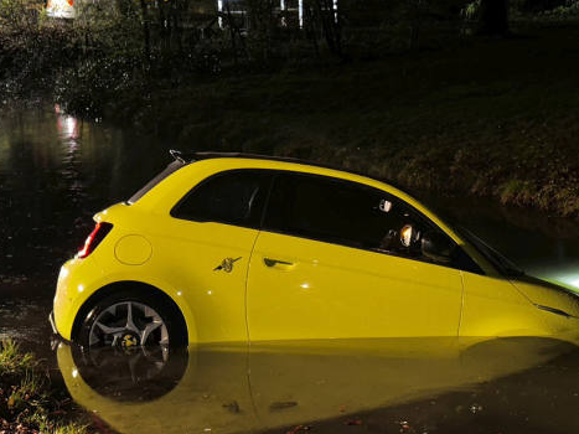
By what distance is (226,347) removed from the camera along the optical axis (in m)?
7.38

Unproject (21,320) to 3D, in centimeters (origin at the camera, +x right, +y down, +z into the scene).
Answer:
(-233, 90, 847)

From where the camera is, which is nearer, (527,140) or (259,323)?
(259,323)

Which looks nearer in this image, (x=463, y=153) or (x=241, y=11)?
(x=463, y=153)

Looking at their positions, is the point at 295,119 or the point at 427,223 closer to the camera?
the point at 427,223

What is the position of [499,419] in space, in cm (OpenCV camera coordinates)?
(134, 130, 640)

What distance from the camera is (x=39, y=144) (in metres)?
21.0

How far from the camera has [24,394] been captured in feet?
20.8

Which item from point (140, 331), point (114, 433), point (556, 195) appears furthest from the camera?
point (556, 195)

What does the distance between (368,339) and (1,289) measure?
3969 millimetres

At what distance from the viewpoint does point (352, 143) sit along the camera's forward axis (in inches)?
698

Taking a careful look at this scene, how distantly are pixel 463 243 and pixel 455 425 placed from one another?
5.05 ft

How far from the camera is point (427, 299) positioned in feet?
23.8

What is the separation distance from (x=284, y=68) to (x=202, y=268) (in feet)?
72.4

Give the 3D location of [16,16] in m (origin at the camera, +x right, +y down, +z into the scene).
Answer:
(-10.49, -7.71, 37.44)

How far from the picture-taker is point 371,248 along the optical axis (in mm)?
7233

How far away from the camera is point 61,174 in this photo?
16.9 m

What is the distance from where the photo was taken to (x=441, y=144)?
1658 centimetres

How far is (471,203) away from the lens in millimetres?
14142

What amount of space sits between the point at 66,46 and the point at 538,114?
22.3 m

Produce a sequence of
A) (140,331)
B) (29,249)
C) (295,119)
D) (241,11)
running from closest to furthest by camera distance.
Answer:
(140,331)
(29,249)
(295,119)
(241,11)

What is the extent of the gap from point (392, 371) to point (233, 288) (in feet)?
4.24

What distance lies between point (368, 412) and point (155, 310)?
174cm
